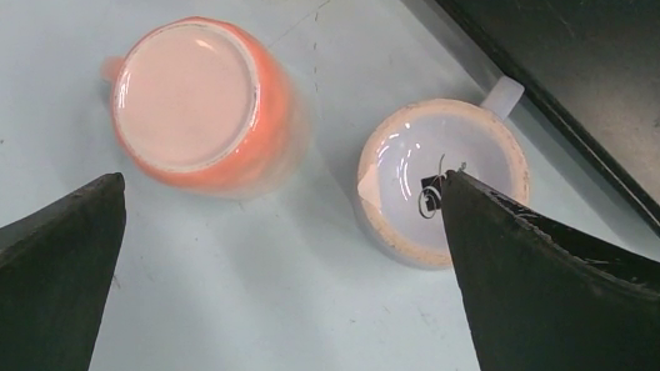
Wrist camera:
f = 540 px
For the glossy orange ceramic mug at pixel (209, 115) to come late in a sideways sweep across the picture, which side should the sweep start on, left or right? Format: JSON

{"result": "right"}

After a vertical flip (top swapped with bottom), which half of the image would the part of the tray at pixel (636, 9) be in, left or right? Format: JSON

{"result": "right"}

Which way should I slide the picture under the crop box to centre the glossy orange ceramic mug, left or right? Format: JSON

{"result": "right"}

